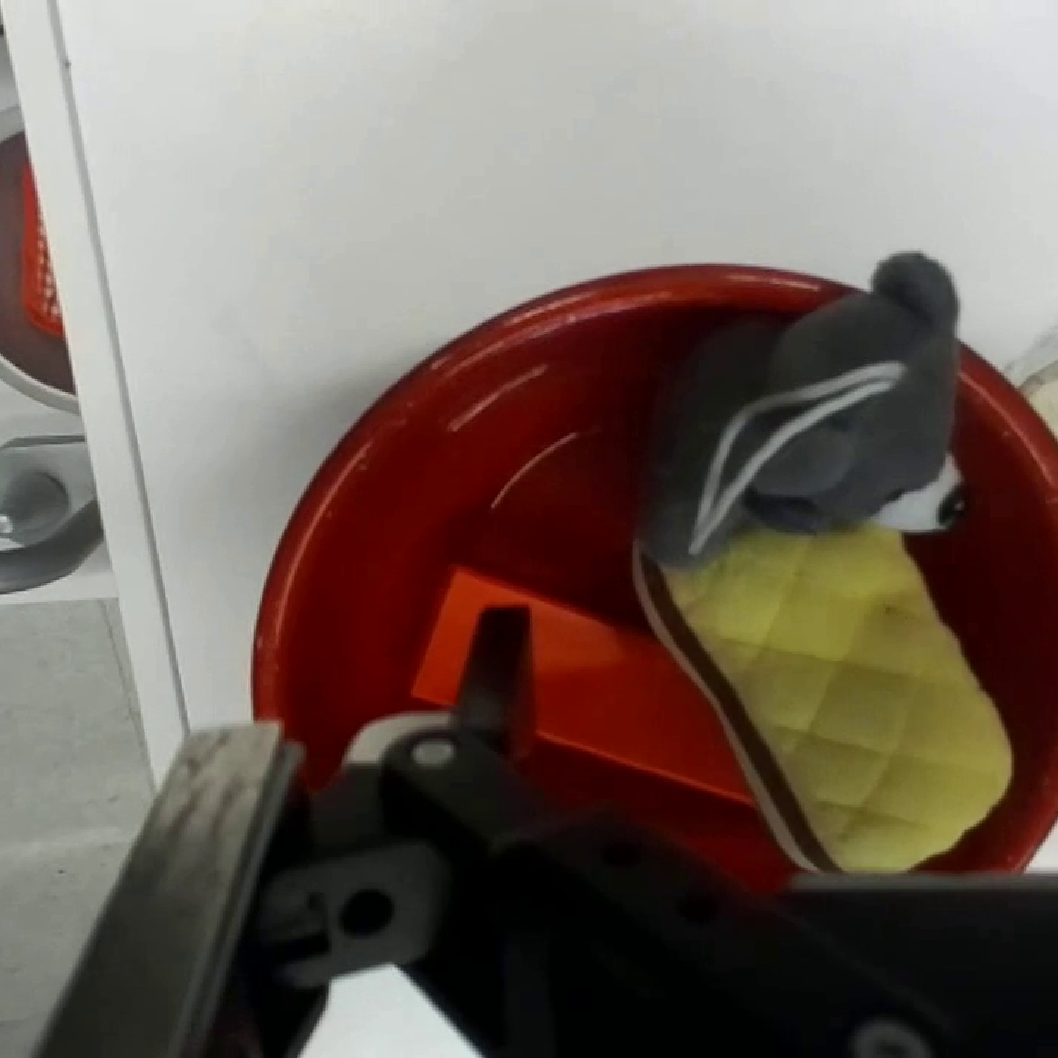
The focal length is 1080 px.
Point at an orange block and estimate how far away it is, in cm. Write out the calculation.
Position in the image: (620, 710)
Endpoints: (579, 752), (623, 628)
Size in pixels = sqrt((623 - 579)**2 + (752 - 628)**2) = 132 px
Actual size ~ 2.9 cm
Depth = focal length * actual size / size in pixels = 1080 * 2.9 / 132 = 23.7 cm
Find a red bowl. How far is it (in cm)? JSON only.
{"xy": [537, 391], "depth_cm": 21.8}
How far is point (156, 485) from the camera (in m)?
0.23
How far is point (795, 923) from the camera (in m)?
0.09
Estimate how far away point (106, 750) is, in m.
1.17
